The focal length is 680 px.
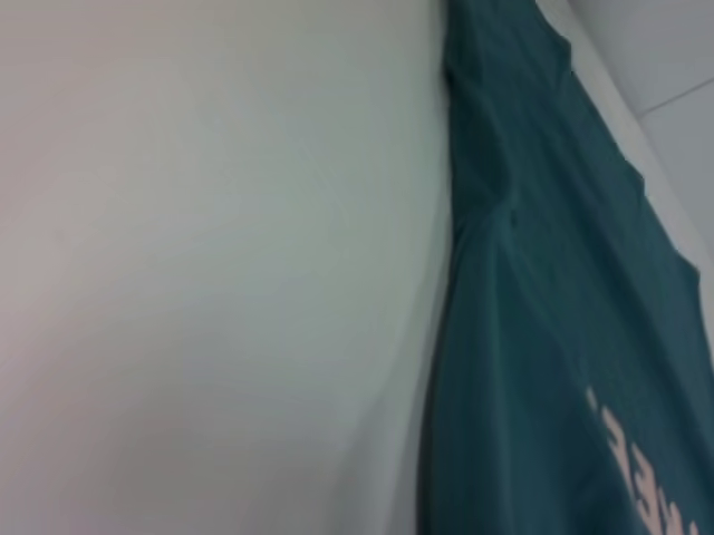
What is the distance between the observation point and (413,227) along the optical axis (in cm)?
28.2

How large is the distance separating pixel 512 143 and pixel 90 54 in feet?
1.034

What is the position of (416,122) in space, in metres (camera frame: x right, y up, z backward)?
(0.032, 0.073, -0.329)

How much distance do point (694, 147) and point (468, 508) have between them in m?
0.954

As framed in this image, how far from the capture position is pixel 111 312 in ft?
0.489

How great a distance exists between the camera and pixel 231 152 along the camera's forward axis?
20.4cm

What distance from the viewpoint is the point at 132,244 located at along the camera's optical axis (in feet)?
0.527

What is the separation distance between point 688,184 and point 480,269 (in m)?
0.897

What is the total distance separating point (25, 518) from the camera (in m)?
0.120

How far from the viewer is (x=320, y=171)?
0.240 meters

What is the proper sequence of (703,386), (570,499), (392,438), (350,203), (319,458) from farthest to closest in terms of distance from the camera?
1. (703,386)
2. (570,499)
3. (350,203)
4. (392,438)
5. (319,458)

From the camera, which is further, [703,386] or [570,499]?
[703,386]

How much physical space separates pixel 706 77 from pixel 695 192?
0.193 meters

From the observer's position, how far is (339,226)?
0.237 meters

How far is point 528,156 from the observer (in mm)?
457

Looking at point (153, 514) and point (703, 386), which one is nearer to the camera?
point (153, 514)

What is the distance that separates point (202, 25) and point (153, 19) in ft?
0.071

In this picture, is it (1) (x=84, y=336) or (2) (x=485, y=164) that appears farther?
(2) (x=485, y=164)

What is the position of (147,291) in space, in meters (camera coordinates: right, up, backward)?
(-0.047, -0.004, -0.159)

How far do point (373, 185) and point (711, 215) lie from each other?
99.0cm

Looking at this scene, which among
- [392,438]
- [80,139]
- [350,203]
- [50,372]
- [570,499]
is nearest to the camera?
[50,372]

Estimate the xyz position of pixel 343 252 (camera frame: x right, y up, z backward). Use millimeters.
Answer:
(-2, 7, -232)

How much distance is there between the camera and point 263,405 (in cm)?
17.6
